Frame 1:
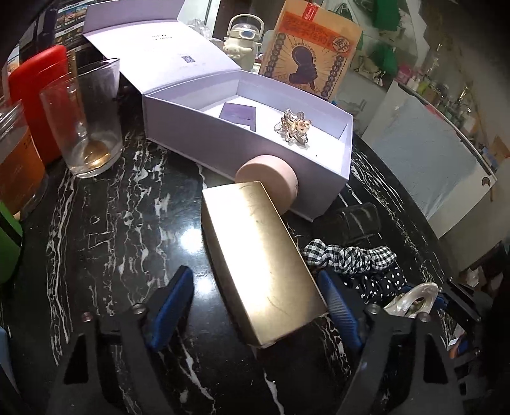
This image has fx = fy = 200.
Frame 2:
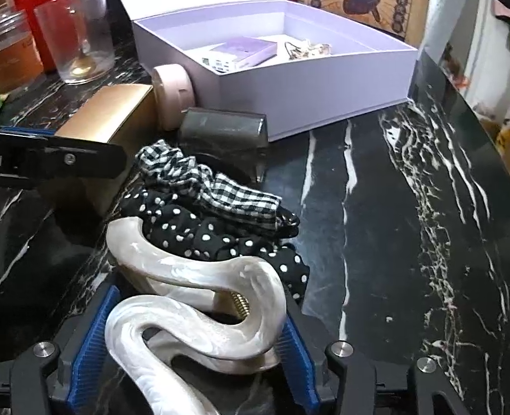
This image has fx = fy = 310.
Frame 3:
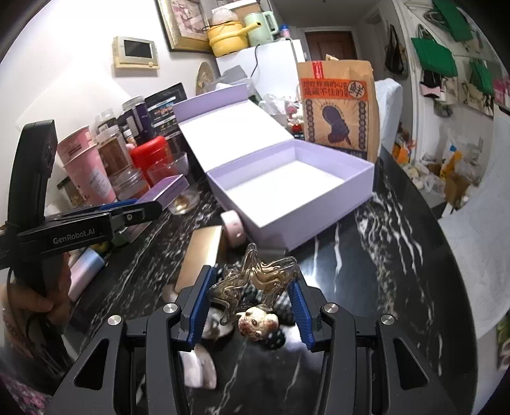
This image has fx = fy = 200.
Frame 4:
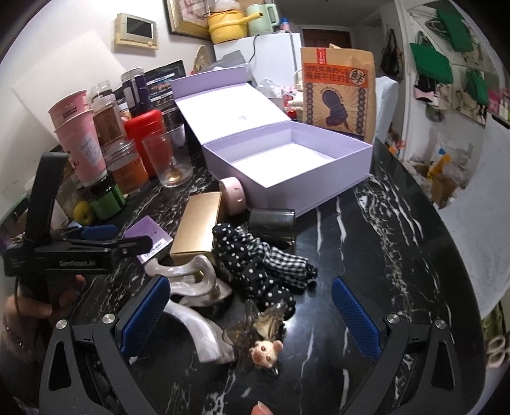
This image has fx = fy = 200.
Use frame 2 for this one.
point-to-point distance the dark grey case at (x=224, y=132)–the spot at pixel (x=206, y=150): 0.5 inches
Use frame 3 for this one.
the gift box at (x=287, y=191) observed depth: 14.0 inches
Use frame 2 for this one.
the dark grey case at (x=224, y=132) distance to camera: 6.0 inches
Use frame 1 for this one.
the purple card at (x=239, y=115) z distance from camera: 9.4 inches
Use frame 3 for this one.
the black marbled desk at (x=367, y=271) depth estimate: 7.6 inches
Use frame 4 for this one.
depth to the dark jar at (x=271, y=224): 7.2 inches
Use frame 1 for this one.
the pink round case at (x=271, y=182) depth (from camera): 5.6 inches
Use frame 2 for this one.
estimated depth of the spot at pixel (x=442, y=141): 9.3 inches
